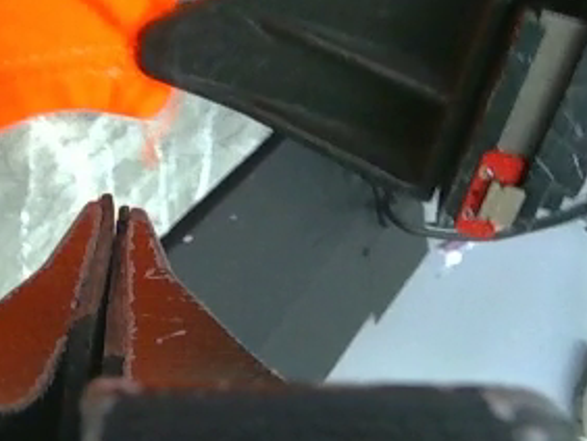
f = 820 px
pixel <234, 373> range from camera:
8.0 centimeters
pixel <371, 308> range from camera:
41.6 centimeters
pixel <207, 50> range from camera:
18.9 centimeters
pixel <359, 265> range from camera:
39.9 centimeters
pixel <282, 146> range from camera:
33.2 centimeters
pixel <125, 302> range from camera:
9.6 centimeters
